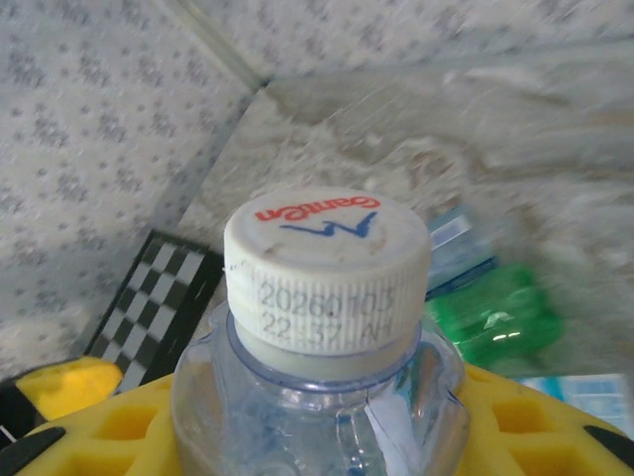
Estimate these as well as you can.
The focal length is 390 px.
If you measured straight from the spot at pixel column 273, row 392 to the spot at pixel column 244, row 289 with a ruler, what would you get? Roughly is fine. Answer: 2 cm
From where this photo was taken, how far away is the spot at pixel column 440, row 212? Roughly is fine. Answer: 38 cm
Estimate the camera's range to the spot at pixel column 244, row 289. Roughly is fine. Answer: 6 cm
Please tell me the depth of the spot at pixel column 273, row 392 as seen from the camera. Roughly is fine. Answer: 7 cm
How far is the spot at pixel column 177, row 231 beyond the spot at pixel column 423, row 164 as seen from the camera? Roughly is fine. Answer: 25 cm
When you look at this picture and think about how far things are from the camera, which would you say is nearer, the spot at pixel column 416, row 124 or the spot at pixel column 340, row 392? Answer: the spot at pixel column 340, row 392
